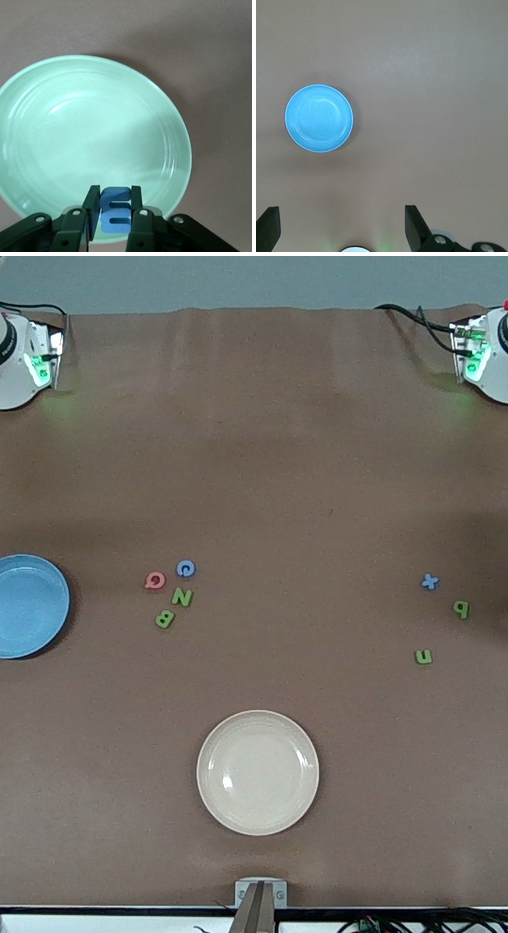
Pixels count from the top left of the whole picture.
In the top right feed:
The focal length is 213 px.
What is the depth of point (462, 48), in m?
0.584
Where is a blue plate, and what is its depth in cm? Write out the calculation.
Location: (319, 117)
Endpoints: (285, 118), (353, 118)
Apparent size = 353 - 285 = 68 px
Real size ≈ 19.8 cm
Distance from the camera = focal length · real size / apparent size = 213 · 19.8 / 68 = 62.0 cm
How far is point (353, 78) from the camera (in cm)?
61.3
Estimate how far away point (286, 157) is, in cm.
66.6
